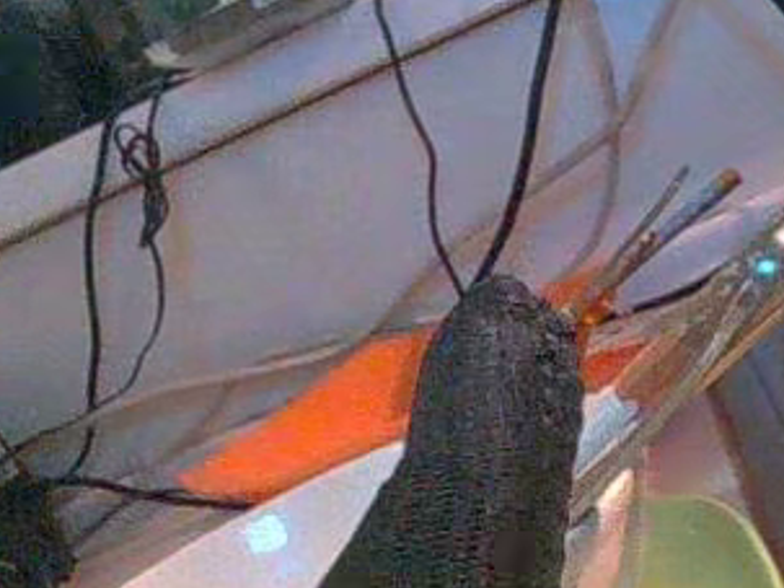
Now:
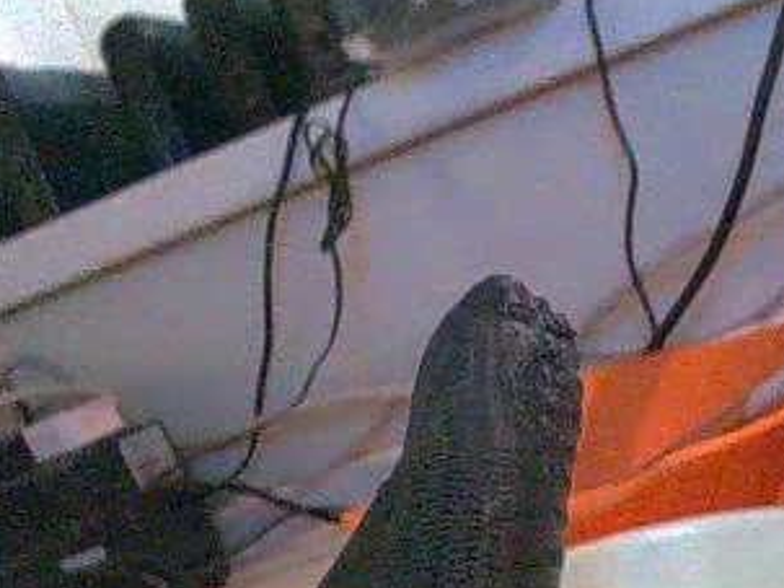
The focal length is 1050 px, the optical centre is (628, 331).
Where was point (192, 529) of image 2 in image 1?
[33, 523]
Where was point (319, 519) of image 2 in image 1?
[160, 502]
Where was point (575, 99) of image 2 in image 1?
[374, 92]
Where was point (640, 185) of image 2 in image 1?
[439, 167]
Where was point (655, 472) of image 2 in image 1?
hidden
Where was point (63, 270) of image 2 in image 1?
out of view
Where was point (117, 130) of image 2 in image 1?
out of view
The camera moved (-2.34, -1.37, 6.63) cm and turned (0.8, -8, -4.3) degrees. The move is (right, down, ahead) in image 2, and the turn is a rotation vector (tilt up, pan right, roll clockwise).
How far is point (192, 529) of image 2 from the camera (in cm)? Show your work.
Match in image 1: (33, 523)
Lens distortion: small
Without the rotation = (33, 523) rotated by (-0.8, 8, 4.3) degrees = (200, 488)
Parallax in y = 488 - 529 = -41 px
Pixels from centre = 488 - 331 = 157 px
Depth = (focal length * move down - pixels from centre * move ahead) / parallax = (1050 * (-1.37) - 157 * 6.63) / (-41) = (-1438.5 - 1040.91) / (-41) = -2479.41 / (-41) = 60.5 cm
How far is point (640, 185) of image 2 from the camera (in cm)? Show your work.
Match in image 1: (439, 167)
Lens distortion: small
Without the rotation = (439, 167) rotated by (-0.8, 8, 4.3) degrees = (600, 176)
Parallax in x = 600 - 640 = -40 px
Pixels from centre = 600 - 628 = -28 px
Depth = (focal length * move right - pixels from centre * move ahead) / parallax = (1050 * (-2.34) - (-28) * 6.63) / (-40) = (-2457 - (-185.64)) / (-40) = -2271.36 / (-40) = 56.8 cm
